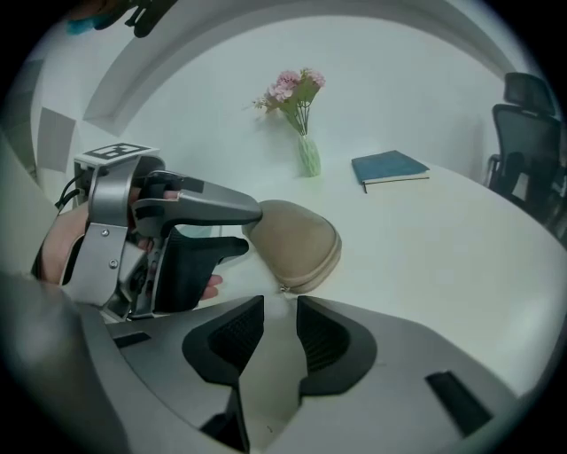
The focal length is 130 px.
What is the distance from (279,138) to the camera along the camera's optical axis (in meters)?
0.38

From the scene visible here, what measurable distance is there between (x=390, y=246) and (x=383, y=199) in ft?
0.33

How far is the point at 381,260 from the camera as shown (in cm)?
12.0

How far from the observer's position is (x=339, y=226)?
181 millimetres

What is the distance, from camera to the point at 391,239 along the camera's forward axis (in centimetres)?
13.1

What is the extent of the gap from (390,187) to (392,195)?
0.090 ft

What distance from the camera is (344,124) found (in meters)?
0.35

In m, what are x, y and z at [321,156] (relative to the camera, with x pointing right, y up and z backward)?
(0.127, 0.245, -0.405)

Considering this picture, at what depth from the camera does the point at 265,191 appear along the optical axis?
1.458ft

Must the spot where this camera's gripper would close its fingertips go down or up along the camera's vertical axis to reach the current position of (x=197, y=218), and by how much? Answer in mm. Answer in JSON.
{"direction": "up", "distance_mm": 61}

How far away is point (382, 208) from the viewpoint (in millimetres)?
171

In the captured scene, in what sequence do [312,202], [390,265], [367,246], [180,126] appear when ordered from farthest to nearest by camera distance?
[180,126] → [312,202] → [367,246] → [390,265]

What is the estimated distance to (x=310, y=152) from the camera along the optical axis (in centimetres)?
34.3

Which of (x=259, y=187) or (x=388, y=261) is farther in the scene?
(x=259, y=187)

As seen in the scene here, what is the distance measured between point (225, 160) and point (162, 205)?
0.42m

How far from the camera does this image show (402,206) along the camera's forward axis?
0.16 metres

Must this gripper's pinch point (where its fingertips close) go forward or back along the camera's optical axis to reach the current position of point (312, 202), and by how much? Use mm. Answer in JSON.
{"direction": "forward", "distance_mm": 157}

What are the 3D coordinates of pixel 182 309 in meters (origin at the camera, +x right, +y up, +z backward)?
(-0.098, -0.078, -0.102)

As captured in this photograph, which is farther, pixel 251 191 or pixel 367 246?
pixel 251 191

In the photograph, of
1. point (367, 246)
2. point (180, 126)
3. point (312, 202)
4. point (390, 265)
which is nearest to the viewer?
point (390, 265)

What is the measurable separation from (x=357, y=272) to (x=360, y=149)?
1.514 ft

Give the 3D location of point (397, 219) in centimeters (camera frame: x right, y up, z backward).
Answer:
(15.2, 1.4, -14.6)

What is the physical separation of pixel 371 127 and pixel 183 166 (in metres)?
0.69

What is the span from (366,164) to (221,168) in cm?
46.1

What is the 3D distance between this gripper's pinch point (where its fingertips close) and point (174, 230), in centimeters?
12.8

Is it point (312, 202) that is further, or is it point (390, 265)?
point (312, 202)

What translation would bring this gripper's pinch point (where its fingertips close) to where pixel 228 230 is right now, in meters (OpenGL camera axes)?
(-0.123, 0.050, -0.195)
